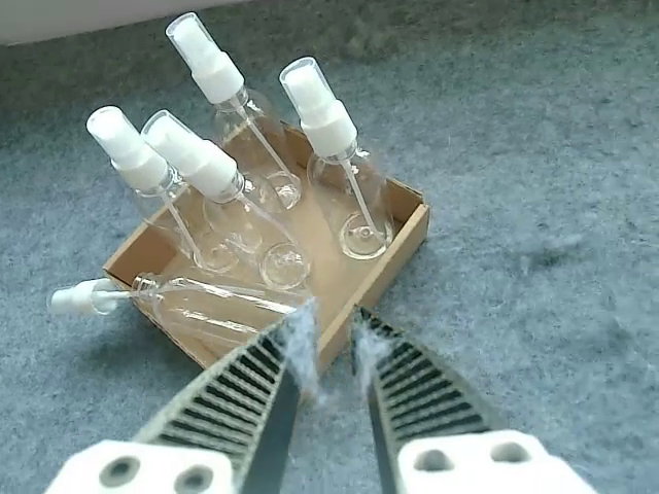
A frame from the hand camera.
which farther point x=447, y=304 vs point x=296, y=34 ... Point x=296, y=34.
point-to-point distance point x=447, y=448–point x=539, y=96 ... 32.0 centimeters.
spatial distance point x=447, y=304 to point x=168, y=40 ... 35.6 centimeters.
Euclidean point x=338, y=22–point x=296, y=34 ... 3.8 centimeters.
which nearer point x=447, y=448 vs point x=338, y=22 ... Point x=447, y=448.
